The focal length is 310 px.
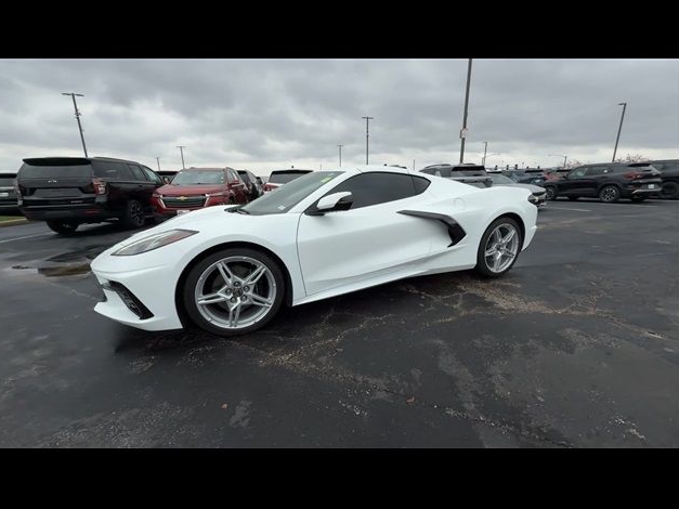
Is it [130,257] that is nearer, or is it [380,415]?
[380,415]

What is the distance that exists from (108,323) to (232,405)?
178 centimetres

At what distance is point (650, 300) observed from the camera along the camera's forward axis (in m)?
3.09

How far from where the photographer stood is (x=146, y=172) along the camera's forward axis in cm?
855

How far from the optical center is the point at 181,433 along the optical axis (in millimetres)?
1539

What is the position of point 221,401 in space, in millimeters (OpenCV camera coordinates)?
(-681, 846, 1759)

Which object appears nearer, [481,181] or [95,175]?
[95,175]

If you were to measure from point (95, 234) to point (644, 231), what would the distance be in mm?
12358

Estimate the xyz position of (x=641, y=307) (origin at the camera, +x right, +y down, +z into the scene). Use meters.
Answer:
(2.88, 0.50, 2.95)

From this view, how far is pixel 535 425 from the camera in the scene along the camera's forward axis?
156cm

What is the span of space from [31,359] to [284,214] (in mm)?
2113

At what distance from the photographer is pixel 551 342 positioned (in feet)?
7.62

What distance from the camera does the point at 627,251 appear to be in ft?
16.3

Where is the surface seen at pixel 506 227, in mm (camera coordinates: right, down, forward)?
(2011, -320, 3707)

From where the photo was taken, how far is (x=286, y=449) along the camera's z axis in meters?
1.44

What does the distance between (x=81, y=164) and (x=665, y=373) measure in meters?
9.26

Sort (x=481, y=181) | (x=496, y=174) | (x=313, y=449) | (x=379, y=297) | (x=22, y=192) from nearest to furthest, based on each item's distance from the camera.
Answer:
(x=313, y=449) → (x=379, y=297) → (x=22, y=192) → (x=481, y=181) → (x=496, y=174)

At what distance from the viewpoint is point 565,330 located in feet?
8.21

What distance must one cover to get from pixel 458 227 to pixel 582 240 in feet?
14.0

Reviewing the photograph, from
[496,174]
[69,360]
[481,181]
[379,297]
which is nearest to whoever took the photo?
[69,360]

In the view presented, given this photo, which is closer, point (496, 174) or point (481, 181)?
point (481, 181)

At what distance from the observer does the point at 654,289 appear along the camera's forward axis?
3.38 m

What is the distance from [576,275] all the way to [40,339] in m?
5.58
